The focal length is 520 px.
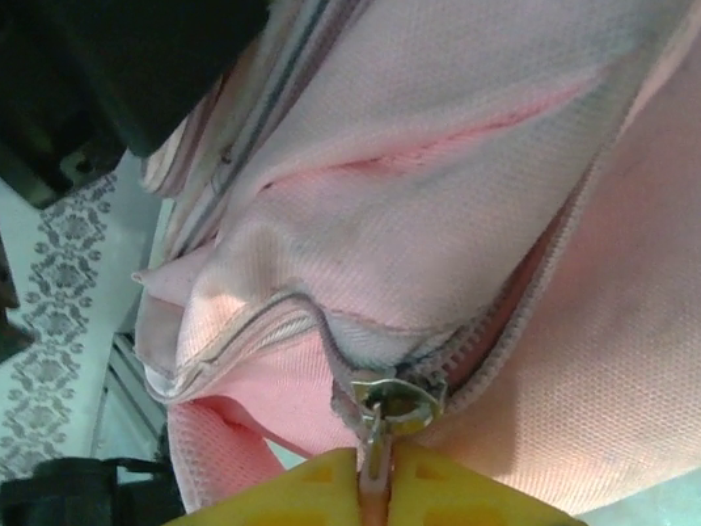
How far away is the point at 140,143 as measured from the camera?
0.092 metres

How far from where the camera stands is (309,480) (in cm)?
7.7

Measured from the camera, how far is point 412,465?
0.267 ft

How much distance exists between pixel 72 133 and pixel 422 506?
0.271ft

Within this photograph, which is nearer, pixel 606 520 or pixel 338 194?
pixel 338 194

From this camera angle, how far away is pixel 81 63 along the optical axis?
3.12 inches

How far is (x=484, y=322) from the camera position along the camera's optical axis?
9.5cm

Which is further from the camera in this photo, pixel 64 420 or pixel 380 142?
pixel 64 420

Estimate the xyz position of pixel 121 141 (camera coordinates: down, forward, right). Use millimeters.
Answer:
(-22, 93, -41)

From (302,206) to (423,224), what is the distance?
0.077 feet

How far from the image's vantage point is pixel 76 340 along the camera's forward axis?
2.085 ft

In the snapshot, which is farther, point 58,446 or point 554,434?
point 58,446

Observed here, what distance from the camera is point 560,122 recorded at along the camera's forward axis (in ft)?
0.267

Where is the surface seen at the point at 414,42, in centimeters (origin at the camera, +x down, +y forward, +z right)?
(-3.6, 8.5, 1.1)

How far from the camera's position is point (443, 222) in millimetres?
85

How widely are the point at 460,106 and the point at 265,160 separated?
0.124 ft

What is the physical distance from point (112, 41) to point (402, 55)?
0.148 ft

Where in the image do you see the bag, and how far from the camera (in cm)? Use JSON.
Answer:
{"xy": [468, 118], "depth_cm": 8.4}
